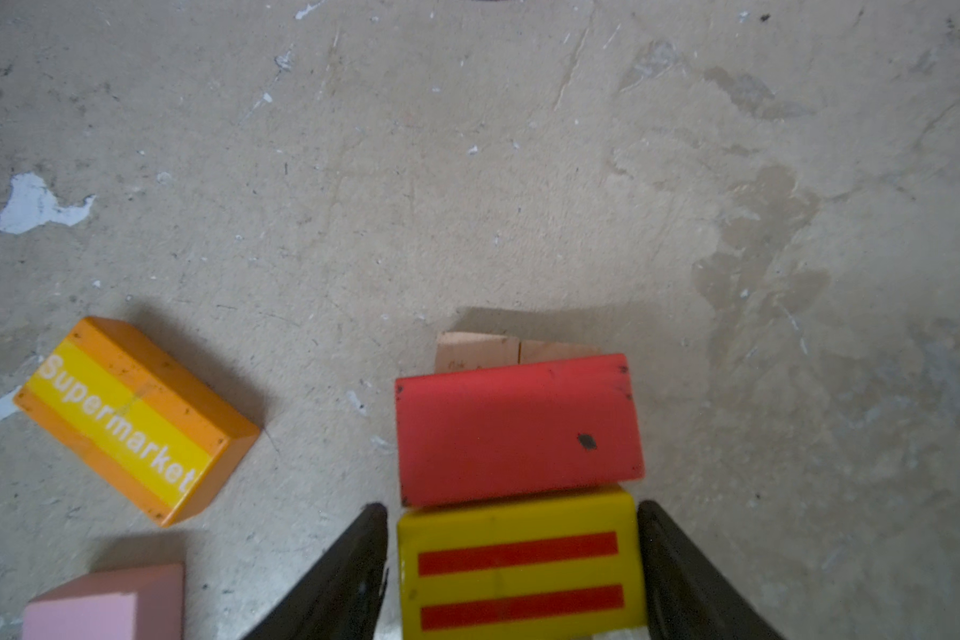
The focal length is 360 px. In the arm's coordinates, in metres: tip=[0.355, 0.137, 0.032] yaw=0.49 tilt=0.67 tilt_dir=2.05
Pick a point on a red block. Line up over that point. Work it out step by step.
Red block: at (512, 431)
Spot straight below the gripper: (505, 525)
Gap right in the image ≈ 0.002 m
Gap up in the image ≈ 0.023 m
Image right, in the arm's axes = (cos(yaw), sin(yaw)) = (cos(0.49), sin(0.49)) = (0.882, 0.471)
Image up, in the arm's axes = (-sin(yaw), cos(yaw)) = (-0.471, 0.882)
Move = gap right × image right + gap up × image up = 0.002 × (0.882, 0.471) + 0.023 × (-0.471, 0.882) = (-0.009, 0.021) m
Target = tip + move = (0.355, 0.137) + (-0.009, 0.021) = (0.346, 0.158) m
Length of the move = √((-0.009)² + 0.021²) = 0.023 m
Lined up already (within 0.02 m)? 0.023 ≥ 0.02, so no
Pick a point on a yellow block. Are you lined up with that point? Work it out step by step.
Yellow block: at (109, 393)
Spot straight below the gripper: (505, 525)
Gap right in the image ≈ -0.112 m
Gap up in the image ≈ 0.032 m
Image right, in the arm's axes = (cos(yaw), sin(yaw)) = (cos(0.49), sin(0.49)) = (0.882, 0.471)
Image up, in the arm's axes = (-sin(yaw), cos(yaw)) = (-0.471, 0.882)
Move = gap right × image right + gap up × image up = -0.112 × (0.882, 0.471) + 0.032 × (-0.471, 0.882) = (-0.114, -0.025) m
Target = tip + move = (0.355, 0.137) + (-0.114, -0.025) = (0.241, 0.112) m
Length of the move = √((-0.114)² + (-0.025)²) = 0.117 m
Lined up (within 0.02 m)? 0.117 ≥ 0.02, so no
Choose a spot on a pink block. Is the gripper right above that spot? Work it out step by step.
Pink block: at (120, 604)
Spot straight below the gripper: (505, 525)
Gap right in the image ≈ -0.101 m
Gap up in the image ≈ -0.020 m
Image right, in the arm's axes = (cos(yaw), sin(yaw)) = (cos(0.49), sin(0.49)) = (0.882, 0.471)
Image up, in the arm's axes = (-sin(yaw), cos(yaw)) = (-0.471, 0.882)
Move = gap right × image right + gap up × image up = -0.101 × (0.882, 0.471) + (-0.020) × (-0.471, 0.882) = (-0.080, -0.065) m
Target = tip + move = (0.355, 0.137) + (-0.080, -0.065) = (0.275, 0.072) m
Length of the move = √((-0.080)² + (-0.065)²) = 0.103 m
Lined up (within 0.02 m)? 0.103 ≥ 0.02, so no
